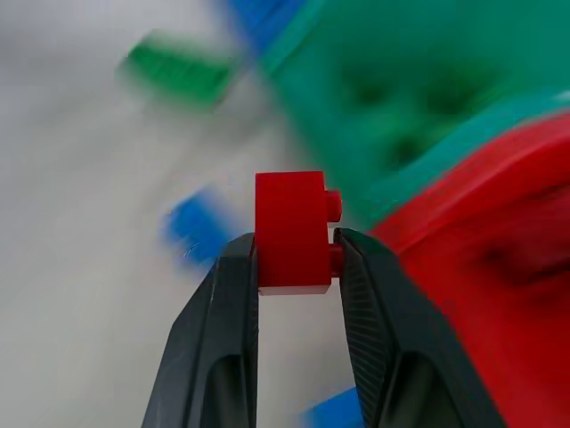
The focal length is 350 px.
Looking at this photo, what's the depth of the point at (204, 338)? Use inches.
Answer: around 2.4 in
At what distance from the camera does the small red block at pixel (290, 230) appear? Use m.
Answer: around 0.093 m
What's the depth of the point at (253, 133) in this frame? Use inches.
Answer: around 8.8 in
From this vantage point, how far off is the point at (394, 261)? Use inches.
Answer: around 2.9 in
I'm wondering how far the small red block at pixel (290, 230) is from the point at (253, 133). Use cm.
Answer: around 14.3 cm
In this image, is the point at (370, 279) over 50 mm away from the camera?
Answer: yes
